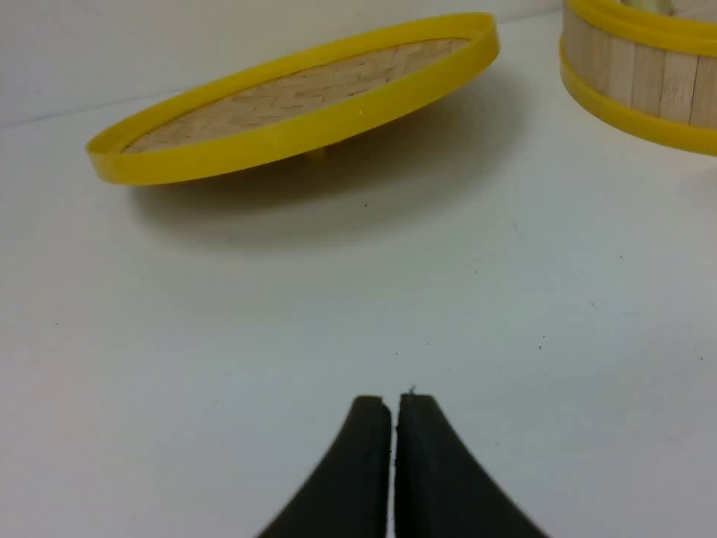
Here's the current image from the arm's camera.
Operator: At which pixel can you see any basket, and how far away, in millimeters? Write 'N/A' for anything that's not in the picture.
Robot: (688, 90), 366mm
